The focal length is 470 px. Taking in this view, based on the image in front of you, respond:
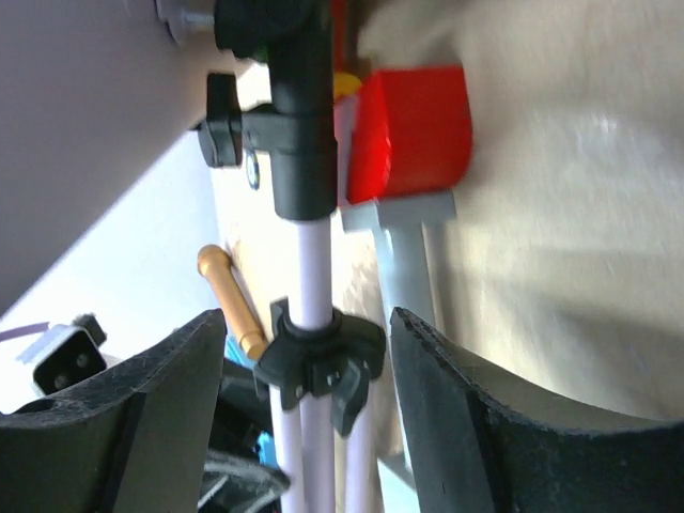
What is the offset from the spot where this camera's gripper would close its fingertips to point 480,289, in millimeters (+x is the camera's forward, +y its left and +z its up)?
(18, -61, 17)

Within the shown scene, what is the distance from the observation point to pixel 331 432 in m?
0.22

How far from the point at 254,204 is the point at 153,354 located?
1.257ft

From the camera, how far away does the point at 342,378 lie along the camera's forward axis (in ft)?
0.66

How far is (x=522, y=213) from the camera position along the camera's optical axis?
0.469ft

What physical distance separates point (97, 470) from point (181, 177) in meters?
0.75

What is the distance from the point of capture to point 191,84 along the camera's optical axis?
15.7 cm

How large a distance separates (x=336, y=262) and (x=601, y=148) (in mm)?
186

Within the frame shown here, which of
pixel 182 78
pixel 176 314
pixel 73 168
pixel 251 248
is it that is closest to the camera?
pixel 73 168

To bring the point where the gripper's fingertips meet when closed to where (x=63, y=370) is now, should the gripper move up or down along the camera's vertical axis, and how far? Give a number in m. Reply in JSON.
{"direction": "down", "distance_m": 0.042}

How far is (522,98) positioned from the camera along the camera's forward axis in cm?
13.6

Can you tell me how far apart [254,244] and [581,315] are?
1.340 feet

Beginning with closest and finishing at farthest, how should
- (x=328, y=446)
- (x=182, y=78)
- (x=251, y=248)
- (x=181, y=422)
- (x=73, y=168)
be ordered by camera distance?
(x=181, y=422) → (x=73, y=168) → (x=182, y=78) → (x=328, y=446) → (x=251, y=248)

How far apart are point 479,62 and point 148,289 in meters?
0.72

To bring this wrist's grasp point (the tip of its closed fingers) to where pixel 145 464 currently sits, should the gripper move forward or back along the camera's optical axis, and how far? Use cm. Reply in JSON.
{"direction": "back", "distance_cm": 6.9}

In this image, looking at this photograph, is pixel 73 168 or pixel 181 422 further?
pixel 73 168

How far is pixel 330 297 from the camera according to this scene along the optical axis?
19.4cm

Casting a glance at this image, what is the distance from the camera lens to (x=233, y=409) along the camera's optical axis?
0.995 ft

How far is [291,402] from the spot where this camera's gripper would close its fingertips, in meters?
0.07

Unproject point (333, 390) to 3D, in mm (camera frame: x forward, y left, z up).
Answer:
(206, 4, -60)

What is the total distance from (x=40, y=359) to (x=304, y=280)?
0.19 m

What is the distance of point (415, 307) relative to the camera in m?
0.17

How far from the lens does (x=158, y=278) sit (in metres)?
0.76

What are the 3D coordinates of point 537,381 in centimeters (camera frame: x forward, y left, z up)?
(14.8, -6.0, -3.9)

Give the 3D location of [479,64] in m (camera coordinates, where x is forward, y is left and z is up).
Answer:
(0.149, -0.043, 0.060)

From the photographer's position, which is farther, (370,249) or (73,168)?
(370,249)

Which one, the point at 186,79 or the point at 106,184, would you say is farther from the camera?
the point at 186,79
